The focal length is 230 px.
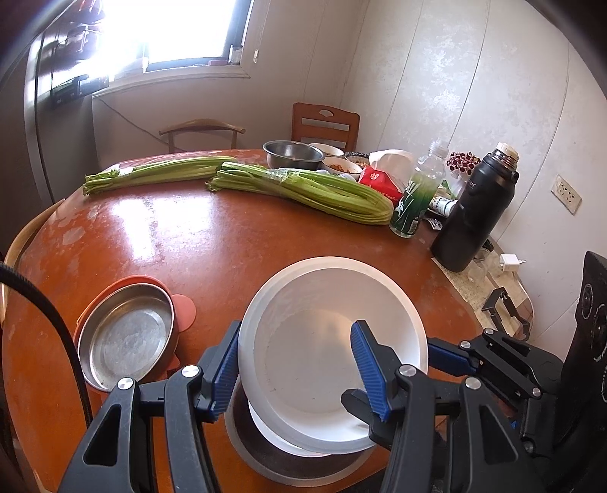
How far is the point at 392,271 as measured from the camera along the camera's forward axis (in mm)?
395

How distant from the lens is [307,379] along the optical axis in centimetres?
14.0

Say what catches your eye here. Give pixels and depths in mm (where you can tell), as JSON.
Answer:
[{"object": "red pack", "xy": [379, 182], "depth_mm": 501}, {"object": "top bowl", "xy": [323, 303], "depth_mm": 156}, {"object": "steel bowl", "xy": [292, 153]}, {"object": "steel pan", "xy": [125, 337], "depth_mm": 197}, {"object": "black flask", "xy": [474, 212], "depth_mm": 348}, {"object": "green-labelled bottle", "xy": [417, 193], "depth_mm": 411}]

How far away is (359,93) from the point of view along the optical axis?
1.089 meters

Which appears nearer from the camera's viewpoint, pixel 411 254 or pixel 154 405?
pixel 154 405

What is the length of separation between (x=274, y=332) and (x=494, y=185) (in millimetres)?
440

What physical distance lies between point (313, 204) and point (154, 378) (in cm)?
41.1

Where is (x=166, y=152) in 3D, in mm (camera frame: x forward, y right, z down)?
(1063, -775, -652)

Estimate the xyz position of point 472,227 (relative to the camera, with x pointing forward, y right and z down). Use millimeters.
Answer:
(364, 334, -74)

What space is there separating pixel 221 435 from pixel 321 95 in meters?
1.617

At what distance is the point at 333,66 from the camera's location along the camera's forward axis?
3.458 ft

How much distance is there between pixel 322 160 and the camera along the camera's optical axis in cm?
55.0

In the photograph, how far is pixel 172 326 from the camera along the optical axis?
0.187 meters

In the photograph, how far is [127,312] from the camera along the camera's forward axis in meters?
0.220

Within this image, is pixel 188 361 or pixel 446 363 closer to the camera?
pixel 446 363

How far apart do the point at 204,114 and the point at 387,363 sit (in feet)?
4.607

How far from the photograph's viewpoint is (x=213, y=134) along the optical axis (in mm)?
1109

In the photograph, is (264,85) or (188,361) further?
(264,85)
